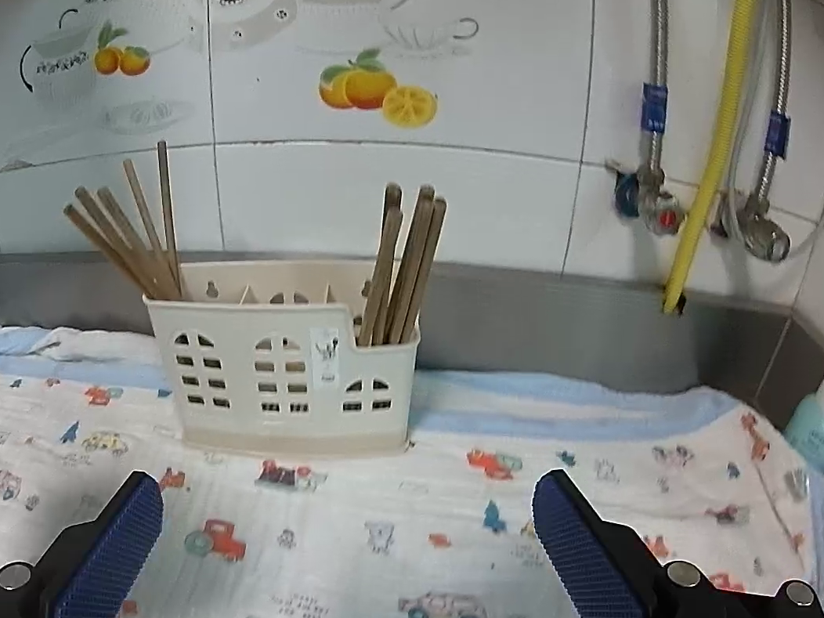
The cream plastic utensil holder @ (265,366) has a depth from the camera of 33.7 cm.
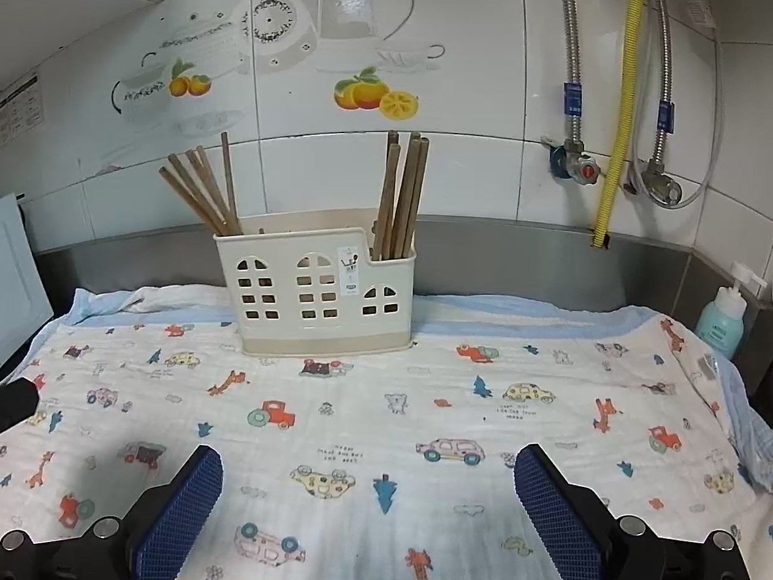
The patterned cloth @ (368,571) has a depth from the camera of 21.6 cm.
